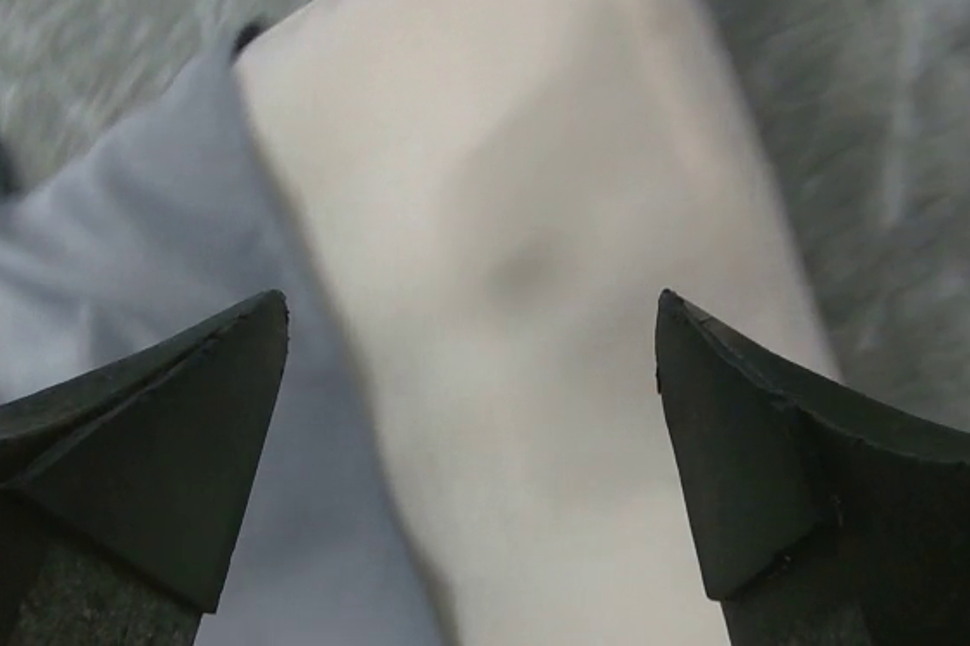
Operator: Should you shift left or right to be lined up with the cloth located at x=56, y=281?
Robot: left
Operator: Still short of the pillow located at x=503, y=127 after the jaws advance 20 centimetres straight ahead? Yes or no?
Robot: no
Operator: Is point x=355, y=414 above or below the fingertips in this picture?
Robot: below
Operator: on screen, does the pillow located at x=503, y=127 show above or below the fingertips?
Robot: above
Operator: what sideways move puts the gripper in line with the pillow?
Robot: right by 0.8 centimetres
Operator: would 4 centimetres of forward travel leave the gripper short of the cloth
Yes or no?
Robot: yes
